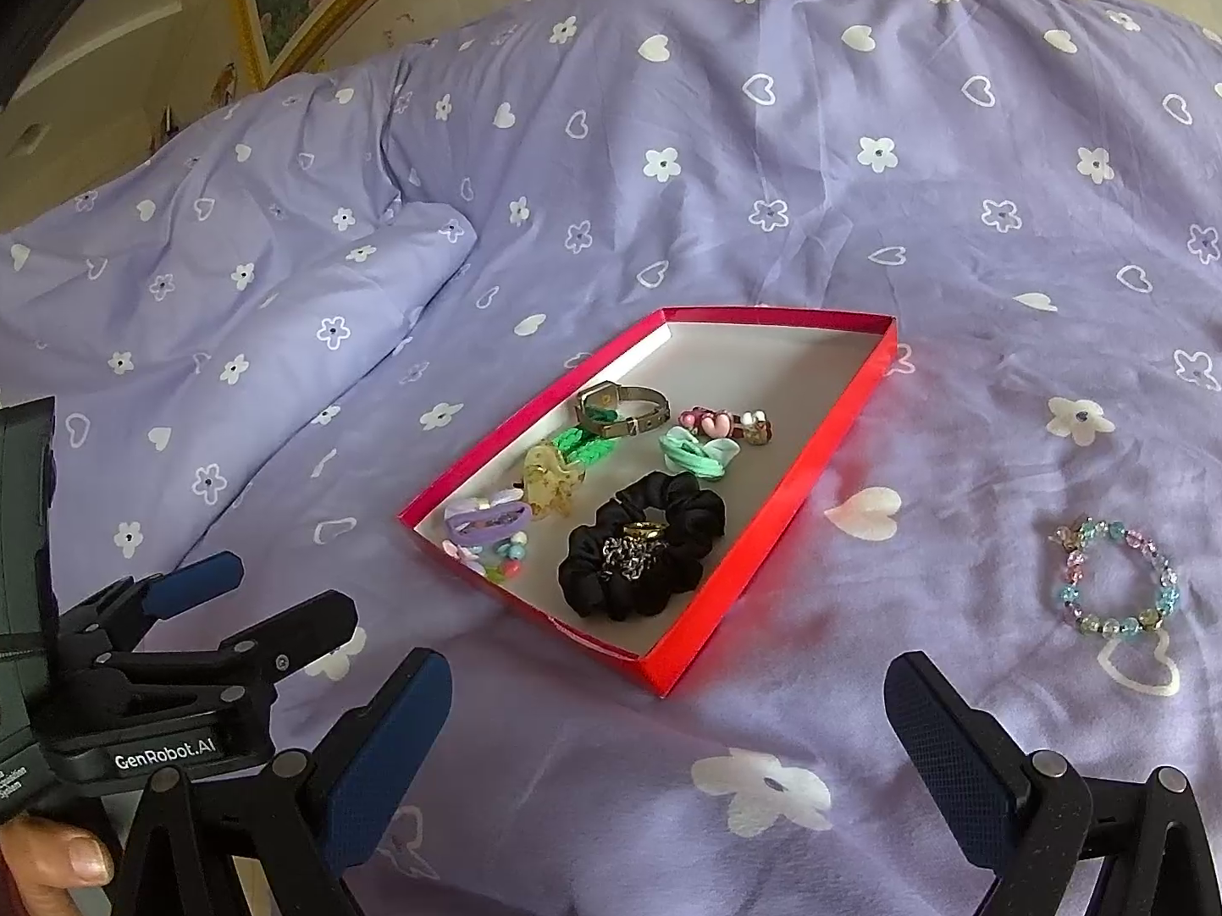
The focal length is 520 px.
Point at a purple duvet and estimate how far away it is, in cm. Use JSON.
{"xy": [273, 328], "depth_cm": 49.3}
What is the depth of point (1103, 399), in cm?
21.9
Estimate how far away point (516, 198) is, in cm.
62.0
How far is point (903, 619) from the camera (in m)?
0.175
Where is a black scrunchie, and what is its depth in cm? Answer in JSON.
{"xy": [589, 580], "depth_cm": 21.8}
